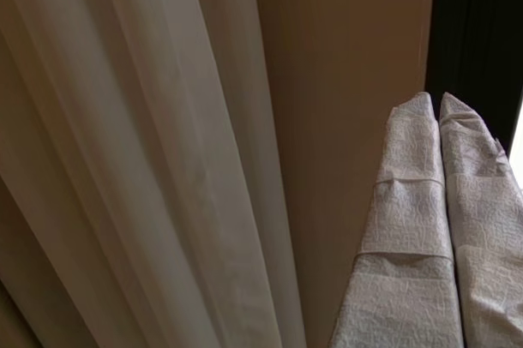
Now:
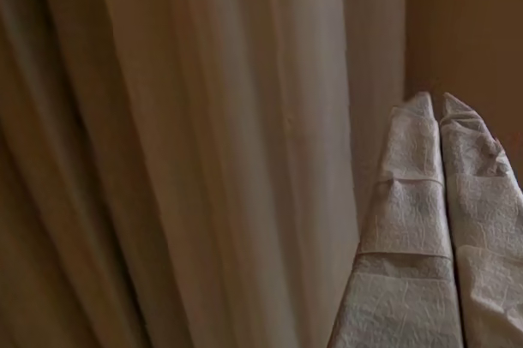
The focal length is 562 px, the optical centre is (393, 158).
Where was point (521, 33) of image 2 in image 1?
out of view
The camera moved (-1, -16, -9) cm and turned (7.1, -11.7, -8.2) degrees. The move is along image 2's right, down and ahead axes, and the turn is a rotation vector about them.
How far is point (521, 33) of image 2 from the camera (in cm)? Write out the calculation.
In image 1: out of view, so can't triangulate
Depth by eye ≈ 42.3 cm
